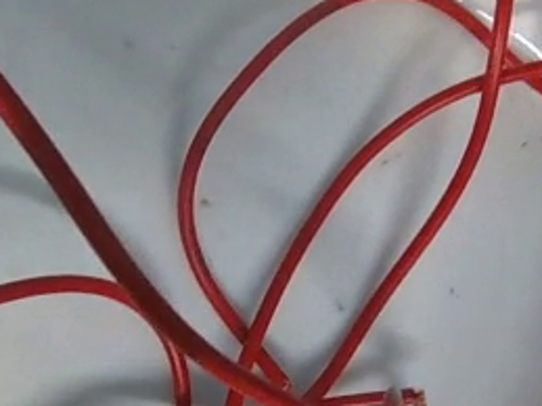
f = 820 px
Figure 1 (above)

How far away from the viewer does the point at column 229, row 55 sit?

168 mm

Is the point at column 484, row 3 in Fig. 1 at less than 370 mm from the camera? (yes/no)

yes

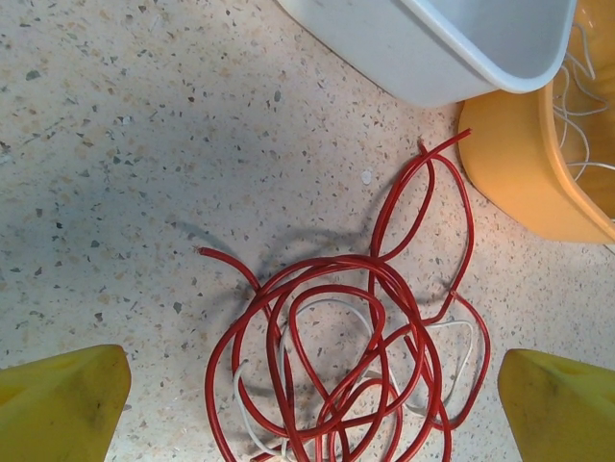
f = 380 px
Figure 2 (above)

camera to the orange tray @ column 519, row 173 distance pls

207 mm

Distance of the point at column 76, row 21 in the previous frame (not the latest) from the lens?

158 mm

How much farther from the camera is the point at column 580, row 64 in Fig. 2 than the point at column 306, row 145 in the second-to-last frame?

154 mm

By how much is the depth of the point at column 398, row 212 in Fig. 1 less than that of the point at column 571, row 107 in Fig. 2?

138 mm

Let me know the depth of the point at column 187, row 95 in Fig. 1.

165 mm

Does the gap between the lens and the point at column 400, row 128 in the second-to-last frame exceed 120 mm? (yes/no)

yes

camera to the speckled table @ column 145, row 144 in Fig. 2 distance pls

146 mm

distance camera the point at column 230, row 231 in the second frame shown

162 mm

